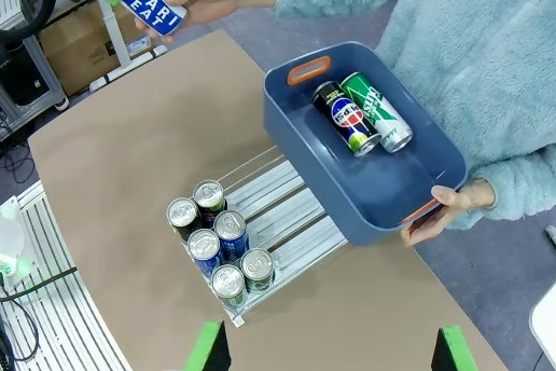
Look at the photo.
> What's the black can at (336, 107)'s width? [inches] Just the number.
1.9
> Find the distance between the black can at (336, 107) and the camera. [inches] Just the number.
22.0
